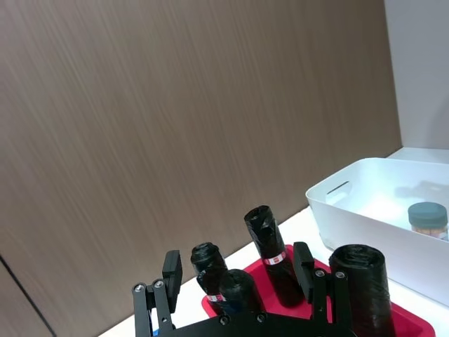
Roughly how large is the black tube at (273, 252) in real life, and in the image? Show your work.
Physical size ≈ 16.2 cm
Edges: (254, 208), (296, 304)
Size in pixels = √((296 − 254)² + (304 − 208)²) = 105 px
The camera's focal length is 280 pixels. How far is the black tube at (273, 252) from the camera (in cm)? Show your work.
Distance from the camera = focal length × physical size / size in pixels = 280 × 16.2 / 105 = 43.2 cm
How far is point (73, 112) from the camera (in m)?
0.451
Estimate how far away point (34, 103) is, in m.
0.427
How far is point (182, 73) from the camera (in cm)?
52.4
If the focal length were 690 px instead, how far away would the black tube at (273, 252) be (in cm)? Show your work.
Distance from the camera = focal length × physical size / size in pixels = 690 × 16.2 / 105 = 106.5 cm
